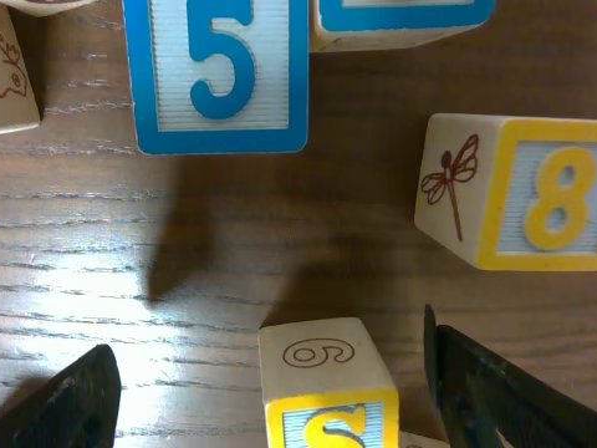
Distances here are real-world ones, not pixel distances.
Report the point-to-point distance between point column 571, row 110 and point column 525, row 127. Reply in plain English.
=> As the crow flies, point column 571, row 110 to point column 525, row 127 is 4.7 cm.
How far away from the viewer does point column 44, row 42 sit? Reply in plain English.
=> From the lens, point column 44, row 42 is about 8.8 cm away.
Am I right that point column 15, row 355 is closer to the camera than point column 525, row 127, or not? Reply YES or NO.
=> NO
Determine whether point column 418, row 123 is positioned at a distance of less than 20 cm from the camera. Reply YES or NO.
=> YES
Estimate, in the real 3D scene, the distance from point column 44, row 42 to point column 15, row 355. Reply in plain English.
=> Going straight from point column 44, row 42 to point column 15, row 355 covers 8.6 cm.
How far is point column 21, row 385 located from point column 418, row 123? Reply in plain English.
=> In the real scene, point column 21, row 385 and point column 418, row 123 are separated by 13.5 cm, point to point.
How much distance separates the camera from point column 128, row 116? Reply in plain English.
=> The depth at point column 128, row 116 is 9.6 cm.
